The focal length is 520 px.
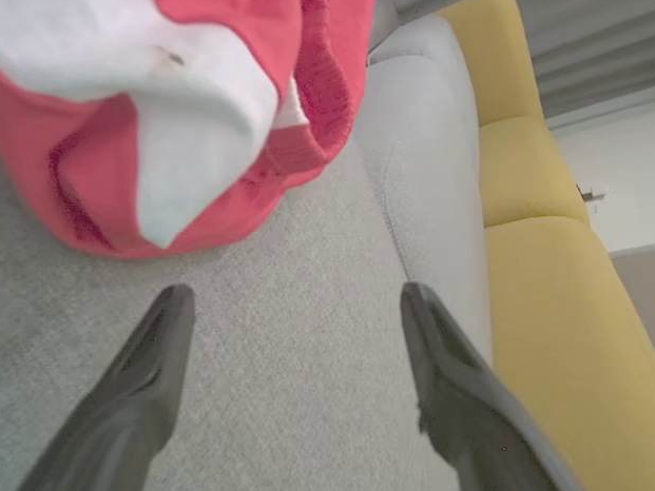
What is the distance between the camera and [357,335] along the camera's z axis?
0.950 feet

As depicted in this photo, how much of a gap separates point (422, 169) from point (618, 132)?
262.0cm

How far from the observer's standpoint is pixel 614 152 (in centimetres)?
272.3

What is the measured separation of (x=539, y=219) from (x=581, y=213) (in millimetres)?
173

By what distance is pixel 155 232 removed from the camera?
11.0cm

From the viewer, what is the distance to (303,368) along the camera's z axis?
0.745 feet

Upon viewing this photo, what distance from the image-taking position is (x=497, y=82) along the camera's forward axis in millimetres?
2722

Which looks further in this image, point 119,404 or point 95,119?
point 95,119

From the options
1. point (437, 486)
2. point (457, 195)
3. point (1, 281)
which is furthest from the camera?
point (457, 195)

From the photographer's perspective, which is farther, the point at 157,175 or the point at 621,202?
the point at 621,202

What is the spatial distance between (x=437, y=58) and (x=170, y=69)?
1.700 meters

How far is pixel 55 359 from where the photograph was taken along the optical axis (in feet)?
0.411

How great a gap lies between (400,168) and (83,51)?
0.659 meters

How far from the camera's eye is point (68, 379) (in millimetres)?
127

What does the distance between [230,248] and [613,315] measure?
3.946ft

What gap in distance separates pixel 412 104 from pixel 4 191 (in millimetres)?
972

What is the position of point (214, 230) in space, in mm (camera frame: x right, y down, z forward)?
(-35, -4, 158)

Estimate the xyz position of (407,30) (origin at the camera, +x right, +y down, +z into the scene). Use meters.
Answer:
(0.360, -0.968, 2.366)

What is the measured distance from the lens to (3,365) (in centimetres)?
11.4

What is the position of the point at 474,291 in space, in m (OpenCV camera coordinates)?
(0.261, 0.084, 0.931)

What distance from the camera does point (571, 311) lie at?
122.0 centimetres

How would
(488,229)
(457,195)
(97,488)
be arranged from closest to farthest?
1. (97,488)
2. (457,195)
3. (488,229)

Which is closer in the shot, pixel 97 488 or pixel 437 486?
pixel 97 488
